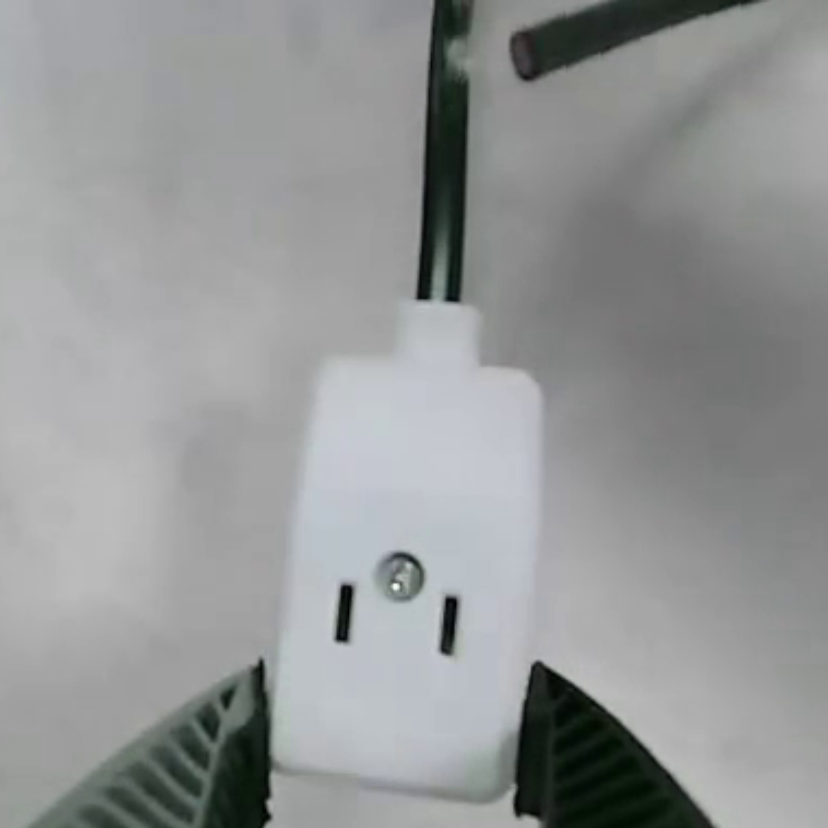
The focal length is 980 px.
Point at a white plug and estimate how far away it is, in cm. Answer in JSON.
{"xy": [403, 667], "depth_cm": 10.8}
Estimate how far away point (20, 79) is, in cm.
15.9
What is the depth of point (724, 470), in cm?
15.8
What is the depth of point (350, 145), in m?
0.155
